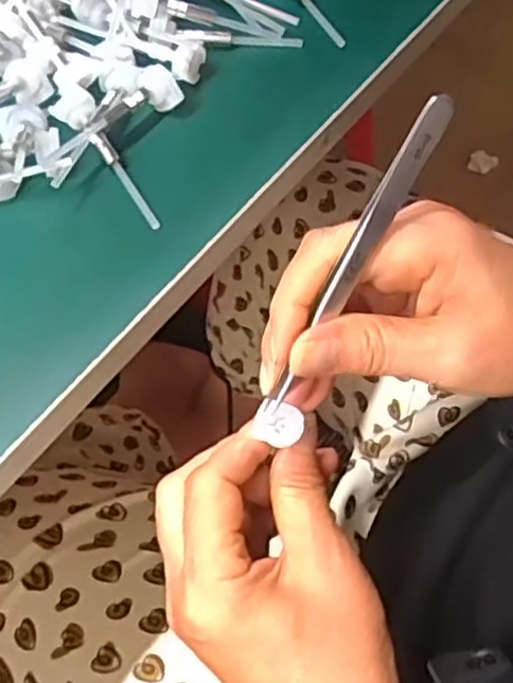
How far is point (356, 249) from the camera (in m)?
0.242
